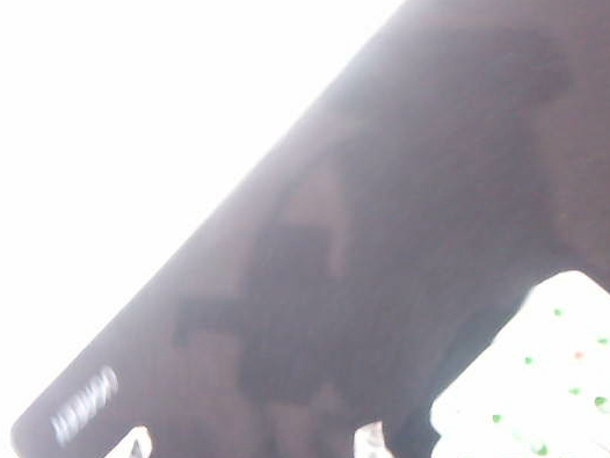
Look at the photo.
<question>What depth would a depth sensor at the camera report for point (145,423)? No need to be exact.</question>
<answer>0.21 metres.</answer>
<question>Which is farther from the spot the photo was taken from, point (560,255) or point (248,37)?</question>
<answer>Point (248,37).</answer>
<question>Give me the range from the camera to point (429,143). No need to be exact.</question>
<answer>0.20 metres.</answer>
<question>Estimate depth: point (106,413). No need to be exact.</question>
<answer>0.21 metres.</answer>
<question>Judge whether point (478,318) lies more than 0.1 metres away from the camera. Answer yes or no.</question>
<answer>Yes.</answer>
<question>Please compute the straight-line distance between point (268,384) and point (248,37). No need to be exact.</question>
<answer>0.14 metres.</answer>
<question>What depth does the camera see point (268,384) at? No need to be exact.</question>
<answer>0.20 metres.</answer>
